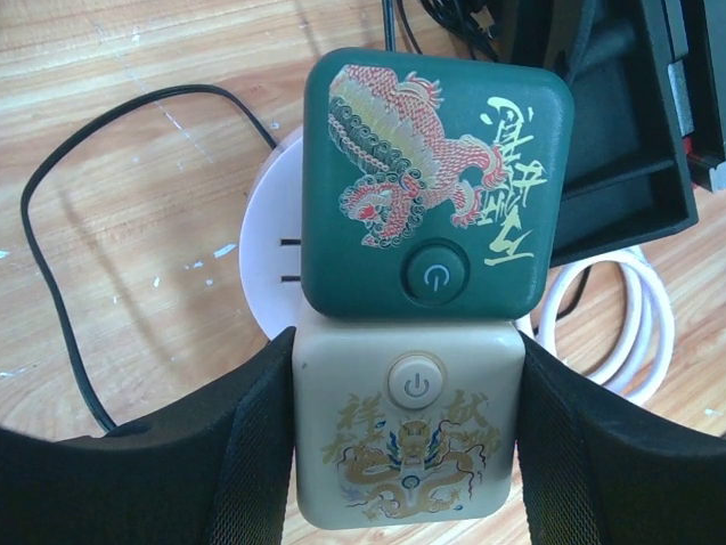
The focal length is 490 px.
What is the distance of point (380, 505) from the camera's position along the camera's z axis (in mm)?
118

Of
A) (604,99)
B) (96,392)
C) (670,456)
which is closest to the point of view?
(670,456)

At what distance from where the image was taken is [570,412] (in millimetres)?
87

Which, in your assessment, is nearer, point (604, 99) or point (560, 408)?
point (560, 408)

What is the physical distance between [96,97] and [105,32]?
24 millimetres

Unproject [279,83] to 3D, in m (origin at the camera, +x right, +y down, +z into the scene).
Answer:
(-0.033, -0.077, 0.205)

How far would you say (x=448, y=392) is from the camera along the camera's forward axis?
0.109 meters

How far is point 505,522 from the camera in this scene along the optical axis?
230mm

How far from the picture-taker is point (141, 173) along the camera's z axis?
0.619 ft

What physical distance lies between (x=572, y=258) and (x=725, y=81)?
0.219 ft

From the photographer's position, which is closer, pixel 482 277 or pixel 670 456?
pixel 670 456

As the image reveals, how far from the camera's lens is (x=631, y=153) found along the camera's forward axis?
147 millimetres

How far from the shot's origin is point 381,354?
10.7 cm

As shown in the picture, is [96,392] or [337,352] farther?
[96,392]

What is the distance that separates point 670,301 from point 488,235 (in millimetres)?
228

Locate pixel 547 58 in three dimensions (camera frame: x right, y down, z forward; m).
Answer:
(0.055, -0.063, 0.140)

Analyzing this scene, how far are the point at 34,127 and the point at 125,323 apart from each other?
73mm

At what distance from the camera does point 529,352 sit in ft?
0.388

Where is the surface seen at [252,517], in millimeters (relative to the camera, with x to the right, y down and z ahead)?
(-21, 47, 96)

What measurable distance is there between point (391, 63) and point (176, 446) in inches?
2.87

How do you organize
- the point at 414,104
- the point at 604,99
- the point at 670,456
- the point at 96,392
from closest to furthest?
the point at 670,456, the point at 414,104, the point at 604,99, the point at 96,392

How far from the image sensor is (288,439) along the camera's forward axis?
120 mm
